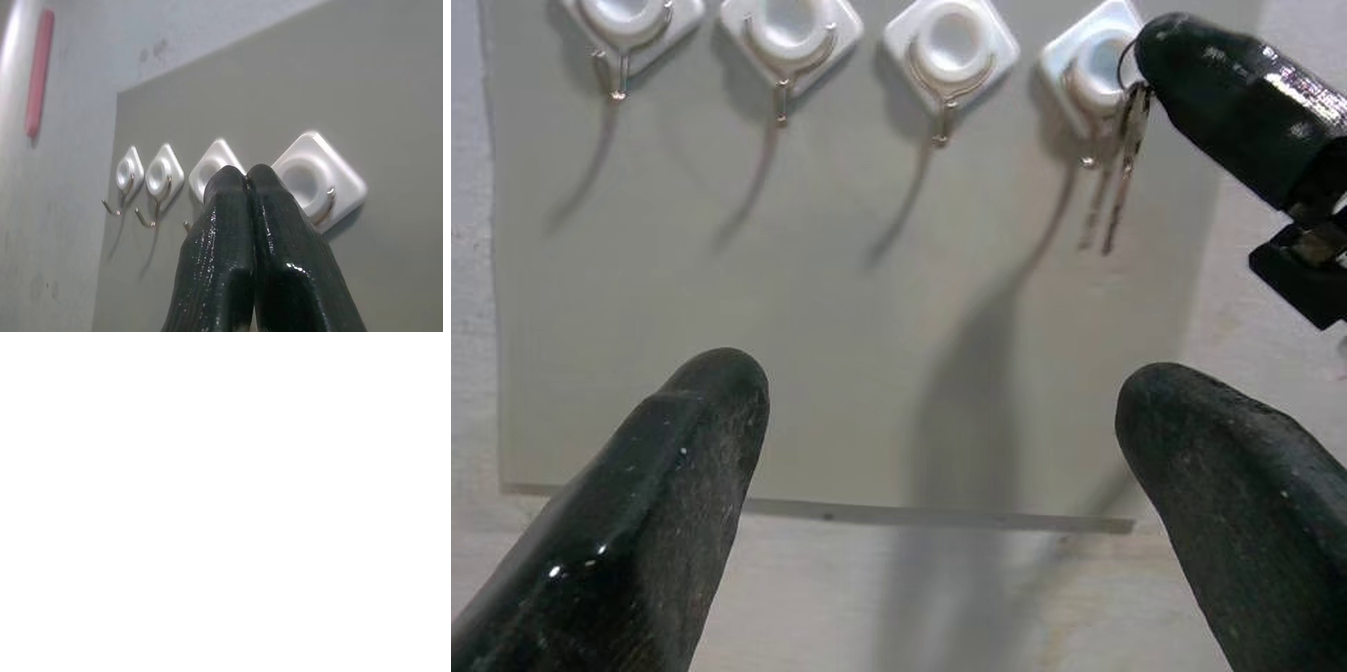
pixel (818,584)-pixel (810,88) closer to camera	pixel (810,88)
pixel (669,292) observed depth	23.6 centimeters
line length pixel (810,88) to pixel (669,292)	10.1 centimeters
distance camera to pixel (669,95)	21.7 centimeters
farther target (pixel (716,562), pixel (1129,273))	pixel (1129,273)
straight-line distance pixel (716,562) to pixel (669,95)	19.6 centimeters
